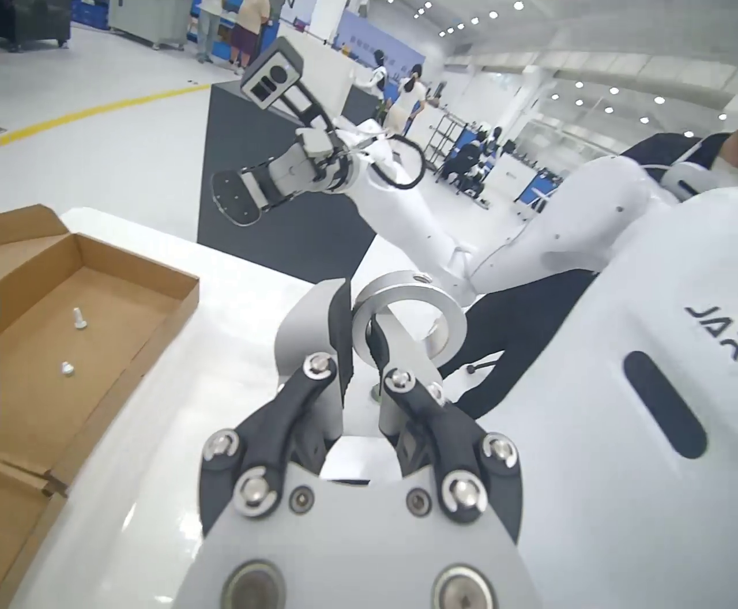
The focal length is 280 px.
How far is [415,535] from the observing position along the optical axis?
0.054 metres

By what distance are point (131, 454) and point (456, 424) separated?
42.2 centimetres

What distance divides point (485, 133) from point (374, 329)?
6241 millimetres

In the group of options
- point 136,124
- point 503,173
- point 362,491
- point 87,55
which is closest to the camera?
point 362,491

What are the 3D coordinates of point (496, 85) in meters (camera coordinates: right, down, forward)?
(2.947, -4.798, 5.628)

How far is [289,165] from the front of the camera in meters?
0.299

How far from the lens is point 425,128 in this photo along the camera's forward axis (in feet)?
17.417

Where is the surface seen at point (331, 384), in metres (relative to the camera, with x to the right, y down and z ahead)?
(-0.009, 0.023, 0.084)

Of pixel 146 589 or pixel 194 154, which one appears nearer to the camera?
pixel 146 589

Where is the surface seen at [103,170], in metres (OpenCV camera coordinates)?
(-1.701, -0.908, 1.704)

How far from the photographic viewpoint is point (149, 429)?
349 millimetres

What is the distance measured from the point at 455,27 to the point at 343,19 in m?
2.452

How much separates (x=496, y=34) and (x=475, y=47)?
18.84 inches

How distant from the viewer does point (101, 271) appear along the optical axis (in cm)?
46.2

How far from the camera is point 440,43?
5.775 m

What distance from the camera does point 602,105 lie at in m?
4.835

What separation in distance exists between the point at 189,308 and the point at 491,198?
6.533m

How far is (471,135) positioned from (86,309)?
6142 millimetres

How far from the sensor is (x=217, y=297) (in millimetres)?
538

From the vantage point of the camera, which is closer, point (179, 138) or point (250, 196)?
point (250, 196)

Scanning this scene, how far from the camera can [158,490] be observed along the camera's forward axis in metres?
0.311

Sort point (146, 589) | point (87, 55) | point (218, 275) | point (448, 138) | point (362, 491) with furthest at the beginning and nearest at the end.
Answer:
point (448, 138)
point (87, 55)
point (218, 275)
point (146, 589)
point (362, 491)

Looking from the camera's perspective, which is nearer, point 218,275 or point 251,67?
point 251,67
